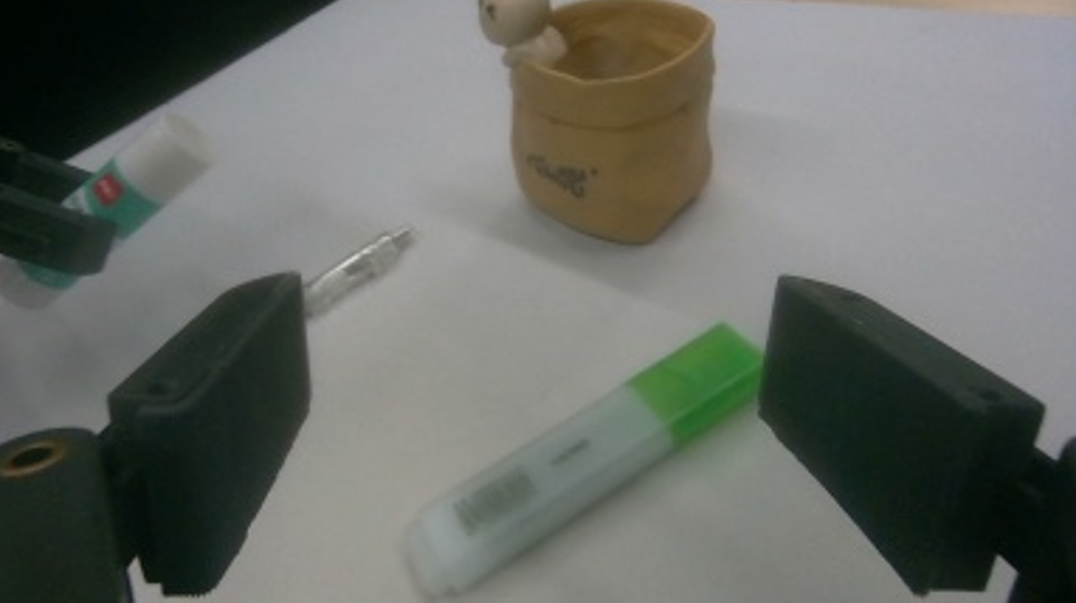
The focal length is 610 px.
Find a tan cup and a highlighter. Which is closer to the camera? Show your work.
Tan cup: pixel (609, 108), depth ≈ 21.0 cm
Highlighter: pixel (514, 502), depth ≈ 17.0 cm
Compare the depths: 17.0 < 21.0
Closer to the camera: highlighter
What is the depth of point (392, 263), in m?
0.28
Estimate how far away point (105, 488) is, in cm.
5.9
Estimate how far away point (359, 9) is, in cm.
53.9
